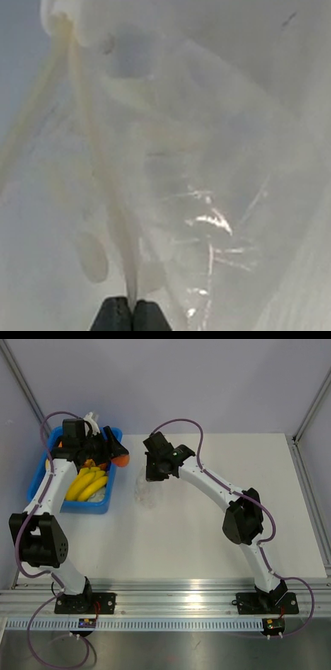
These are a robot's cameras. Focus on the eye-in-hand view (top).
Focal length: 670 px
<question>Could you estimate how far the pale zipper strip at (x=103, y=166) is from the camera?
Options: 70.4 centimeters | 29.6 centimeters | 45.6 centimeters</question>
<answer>29.6 centimeters</answer>
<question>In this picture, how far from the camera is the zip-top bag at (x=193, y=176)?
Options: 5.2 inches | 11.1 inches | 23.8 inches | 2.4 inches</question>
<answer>11.1 inches</answer>
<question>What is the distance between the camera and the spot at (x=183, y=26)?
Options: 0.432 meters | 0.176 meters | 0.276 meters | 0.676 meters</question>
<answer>0.276 meters</answer>
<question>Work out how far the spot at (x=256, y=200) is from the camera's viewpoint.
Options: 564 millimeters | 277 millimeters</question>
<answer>277 millimeters</answer>
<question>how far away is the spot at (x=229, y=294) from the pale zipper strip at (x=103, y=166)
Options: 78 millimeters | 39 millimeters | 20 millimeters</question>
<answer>78 millimeters</answer>
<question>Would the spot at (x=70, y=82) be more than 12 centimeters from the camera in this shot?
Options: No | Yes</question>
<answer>Yes</answer>
